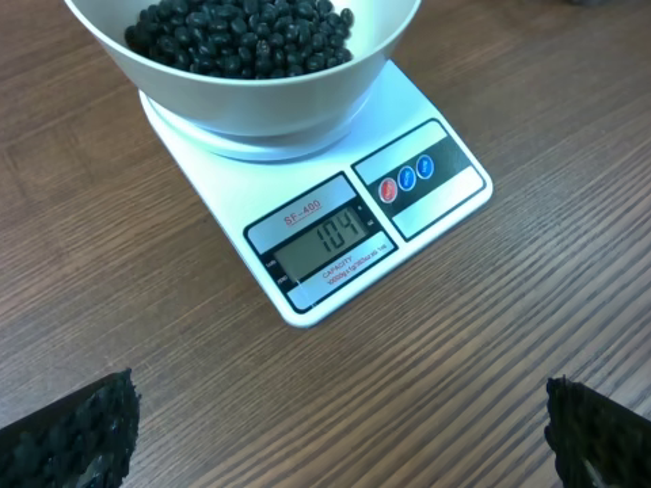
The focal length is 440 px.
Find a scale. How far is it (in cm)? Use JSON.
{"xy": [328, 212], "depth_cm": 24.6}
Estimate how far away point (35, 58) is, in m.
0.284
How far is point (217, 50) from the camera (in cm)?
23.1
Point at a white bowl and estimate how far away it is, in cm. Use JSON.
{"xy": [238, 107], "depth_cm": 18.5}
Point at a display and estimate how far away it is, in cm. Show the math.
Location: (322, 243)
Endpoints: (283, 268), (360, 219)
Apparent span = √((360 - 283)² + (268 - 219)²) = 91 px
Physical span ≈ 5.1 cm
Distance = focal length × physical span / apparent span = 440 × 5.1 / 91 = 24.7 cm
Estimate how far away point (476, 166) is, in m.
0.272
